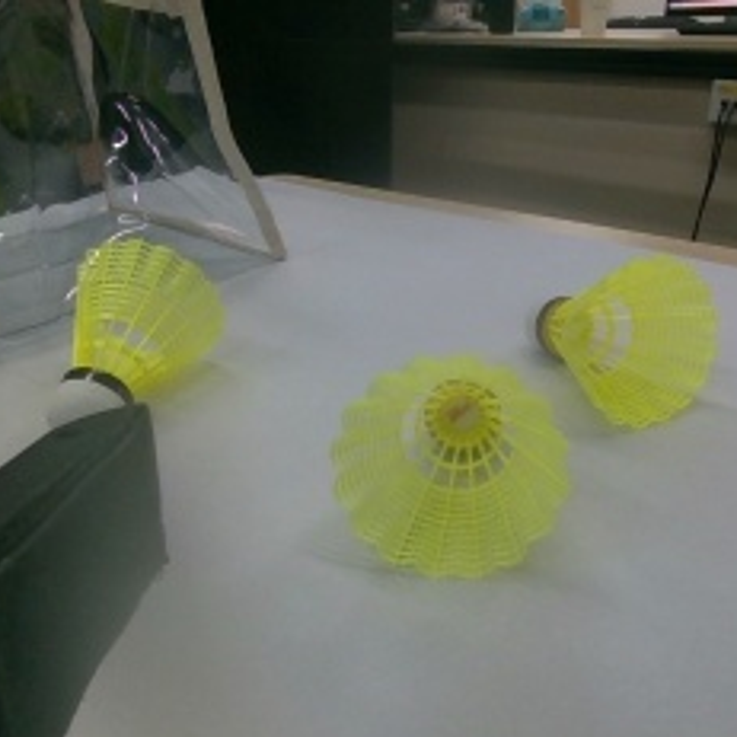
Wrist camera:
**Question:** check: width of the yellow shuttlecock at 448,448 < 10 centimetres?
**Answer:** Yep.

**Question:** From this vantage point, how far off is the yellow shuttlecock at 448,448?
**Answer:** 23.6 centimetres.

